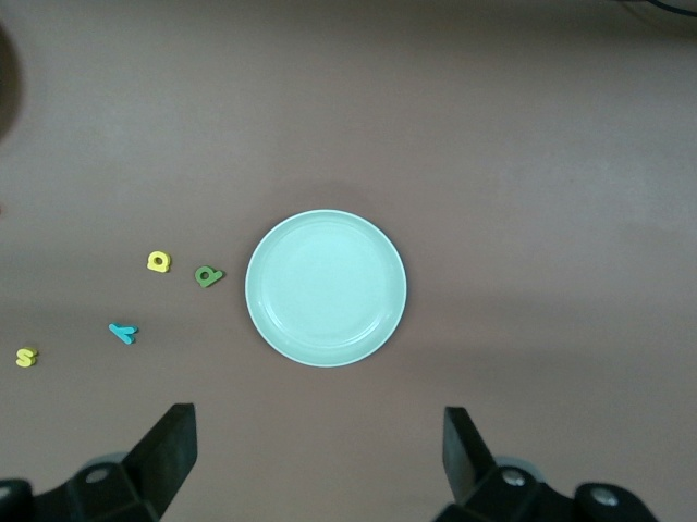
I'm curious how wide the blue plate is. [centimeters] No need to be exact. Probably around 20cm.
